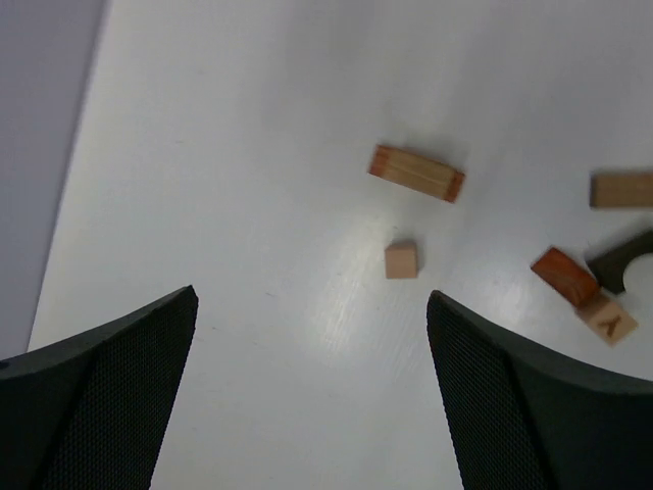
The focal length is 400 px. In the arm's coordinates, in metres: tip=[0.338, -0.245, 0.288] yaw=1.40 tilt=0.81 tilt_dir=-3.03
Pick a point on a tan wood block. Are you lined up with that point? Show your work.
Tan wood block: at (406, 168)
Going straight down, the gripper lands at: (397, 237)
Gap right in the image ≈ 0.012 m
Gap up in the image ≈ 0.066 m
Image right, in the arm's axes = (cos(yaw), sin(yaw)) = (cos(1.40), sin(1.40)) = (0.170, 0.985)
Image up, in the arm's axes = (-sin(yaw), cos(yaw)) = (-0.985, 0.170)
Move = gap right × image right + gap up × image up = 0.012 × (0.170, 0.985) + 0.066 × (-0.985, 0.170) = (-0.063, 0.023) m
Goal = tip + move = (0.338, -0.245) + (-0.063, 0.023) = (0.275, -0.222) m
Distance to move = √((-0.063)² + 0.023²) = 0.067 m
Lined up (within 0.02 m)? 0.067 ≥ 0.02, so no
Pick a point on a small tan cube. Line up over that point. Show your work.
Small tan cube: at (400, 254)
Going straight down, the gripper lands at: (397, 237)
Gap right in the image ≈ 0.007 m
Gap up in the image ≈ -0.015 m
Image right, in the arm's axes = (cos(yaw), sin(yaw)) = (cos(1.40), sin(1.40)) = (0.170, 0.985)
Image up, in the arm's axes = (-sin(yaw), cos(yaw)) = (-0.985, 0.170)
Move = gap right × image right + gap up × image up = 0.007 × (0.170, 0.985) + (-0.015) × (-0.985, 0.170) = (0.016, 0.004) m
Goal = tip + move = (0.338, -0.245) + (0.016, 0.004) = (0.354, -0.241) m
Distance to move = √(0.016² + 0.004²) = 0.016 m
Lined up already (within 0.02 m)? 0.016 < 0.02, so yes
